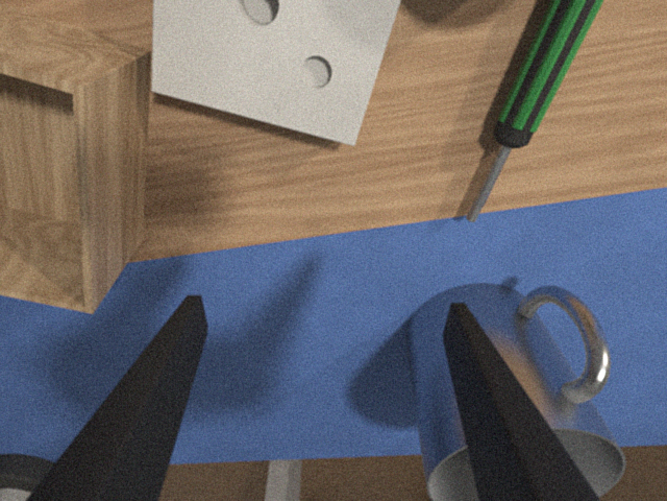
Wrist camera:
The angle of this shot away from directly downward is 36 deg.
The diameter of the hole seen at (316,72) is 13 mm.
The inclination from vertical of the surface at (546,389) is 1 deg.
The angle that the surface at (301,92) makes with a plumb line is 90 deg.
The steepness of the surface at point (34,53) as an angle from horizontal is 90 deg.
